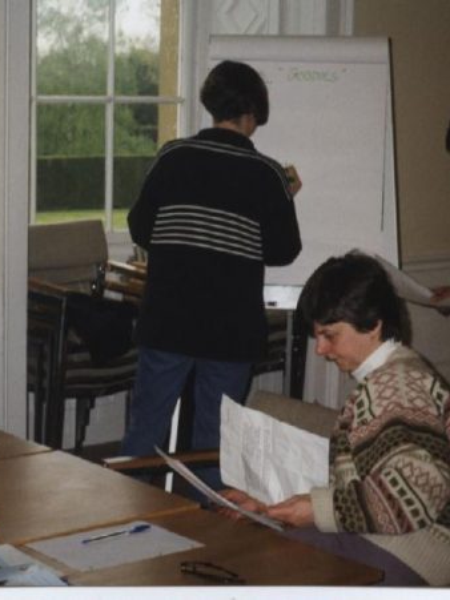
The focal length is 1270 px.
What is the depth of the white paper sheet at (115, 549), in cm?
222.8
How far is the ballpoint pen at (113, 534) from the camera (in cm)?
228.5
